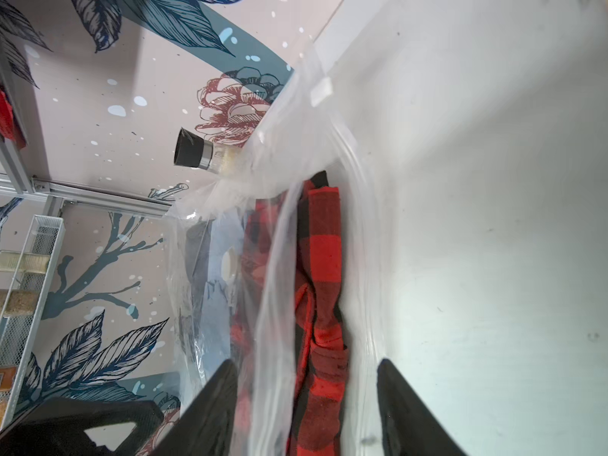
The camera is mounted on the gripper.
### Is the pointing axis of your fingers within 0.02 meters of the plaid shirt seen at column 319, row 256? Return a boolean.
False

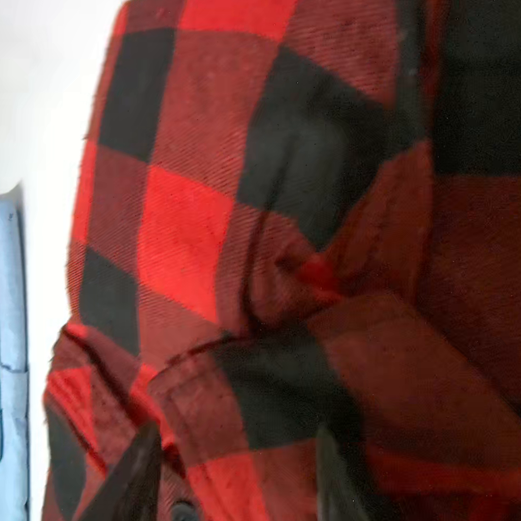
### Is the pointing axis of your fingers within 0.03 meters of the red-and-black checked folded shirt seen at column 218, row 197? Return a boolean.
False

